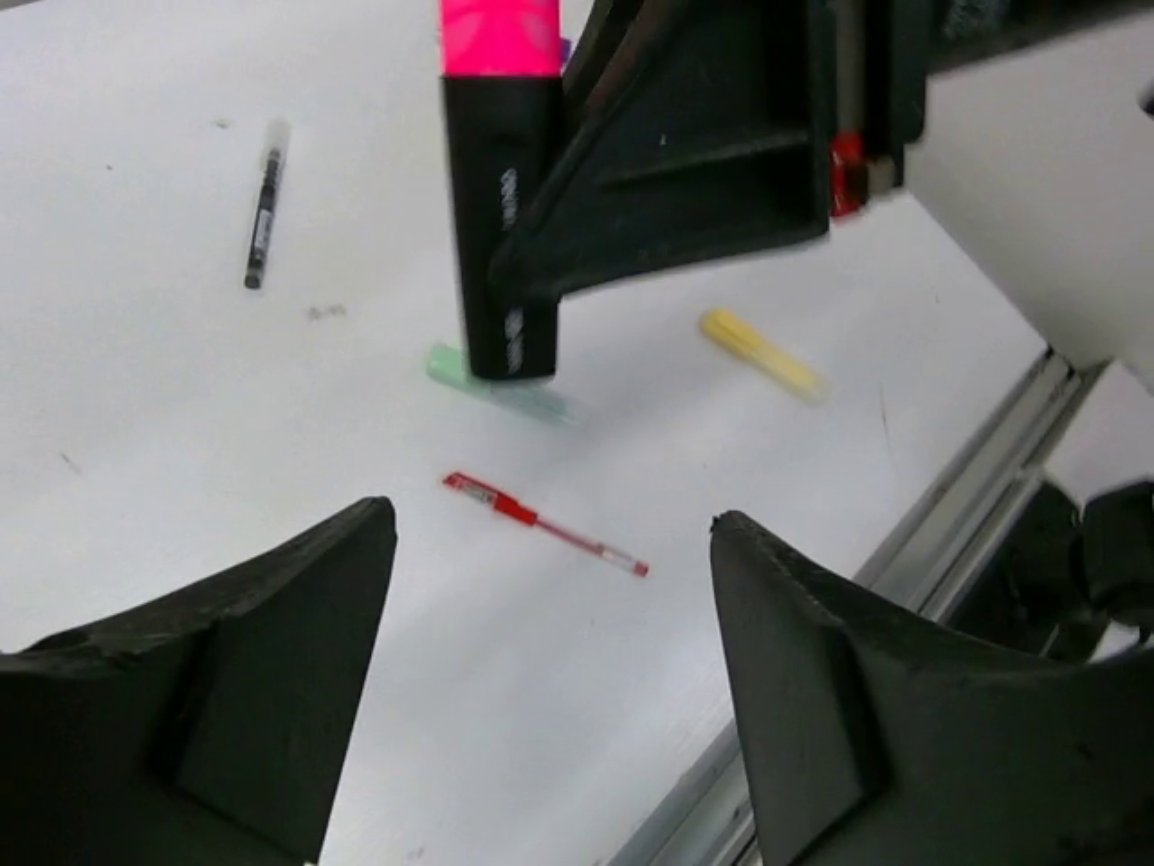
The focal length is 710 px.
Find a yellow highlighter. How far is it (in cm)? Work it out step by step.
Location: (723, 325)
Edge pixels: (706, 315), (824, 398)
Apparent size = √((824 − 706)² + (398 − 315)²) = 144 px
True size ≈ 12.0 cm
Depth = focal length × true size ÷ apparent size = 710 × 12.0 ÷ 144 = 59.2 cm
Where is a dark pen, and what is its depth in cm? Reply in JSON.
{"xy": [278, 130], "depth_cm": 52.1}
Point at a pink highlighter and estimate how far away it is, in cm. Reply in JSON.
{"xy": [498, 44], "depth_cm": 15.0}
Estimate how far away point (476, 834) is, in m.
0.400
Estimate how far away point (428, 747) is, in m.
0.408
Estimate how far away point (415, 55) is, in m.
0.584
